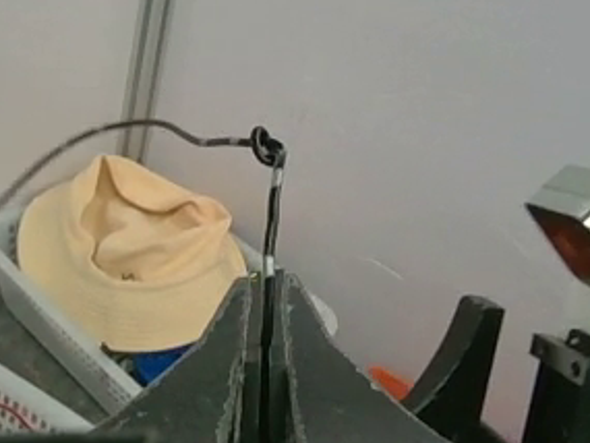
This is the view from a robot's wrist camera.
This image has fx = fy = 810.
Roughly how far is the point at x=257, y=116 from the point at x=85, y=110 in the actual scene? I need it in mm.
Close to 203 mm.

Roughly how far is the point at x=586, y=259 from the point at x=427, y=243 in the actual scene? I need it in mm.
Close to 562 mm.

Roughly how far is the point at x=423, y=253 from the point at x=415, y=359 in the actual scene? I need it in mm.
Close to 125 mm.

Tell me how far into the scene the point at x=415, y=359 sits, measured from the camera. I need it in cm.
That's 89.3 cm.

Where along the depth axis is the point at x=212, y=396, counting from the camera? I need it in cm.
8.8 cm, roughly.

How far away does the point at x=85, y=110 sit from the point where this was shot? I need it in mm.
It's 936 mm away.

